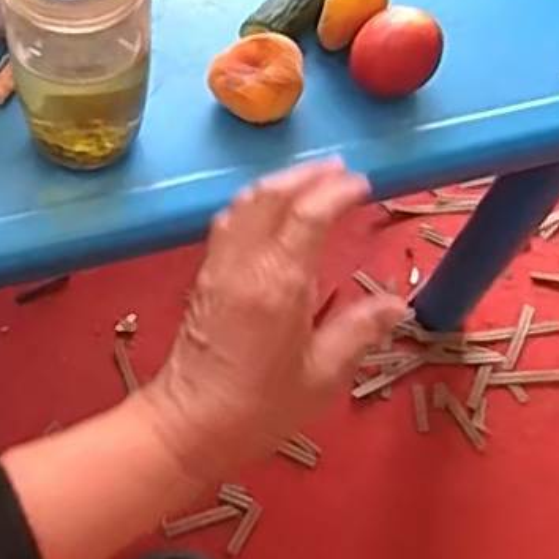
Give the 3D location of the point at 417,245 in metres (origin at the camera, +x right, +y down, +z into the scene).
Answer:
(0.165, -0.045, 1.122)

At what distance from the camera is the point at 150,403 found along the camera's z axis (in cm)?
41.6

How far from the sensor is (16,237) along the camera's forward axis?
489mm

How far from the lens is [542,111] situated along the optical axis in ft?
1.91

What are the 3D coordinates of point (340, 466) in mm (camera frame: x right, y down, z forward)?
(58, 191, 976)

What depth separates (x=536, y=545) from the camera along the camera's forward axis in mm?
989

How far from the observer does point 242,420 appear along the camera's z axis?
40.5cm

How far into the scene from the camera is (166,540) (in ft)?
2.97

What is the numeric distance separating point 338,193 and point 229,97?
13.5 centimetres

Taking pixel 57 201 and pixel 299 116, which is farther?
pixel 299 116

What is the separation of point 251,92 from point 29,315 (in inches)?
21.66

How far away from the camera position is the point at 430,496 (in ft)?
3.23

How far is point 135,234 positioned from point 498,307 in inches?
27.04

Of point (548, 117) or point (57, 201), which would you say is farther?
point (548, 117)

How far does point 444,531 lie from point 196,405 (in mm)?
629

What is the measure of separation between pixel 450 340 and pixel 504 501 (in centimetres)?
17.5

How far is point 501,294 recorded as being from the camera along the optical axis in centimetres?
111.1

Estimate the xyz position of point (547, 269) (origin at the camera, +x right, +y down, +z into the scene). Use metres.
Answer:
(0.319, -0.018, 1.143)

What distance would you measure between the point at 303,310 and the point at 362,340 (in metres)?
0.04

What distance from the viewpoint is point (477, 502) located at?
995 mm
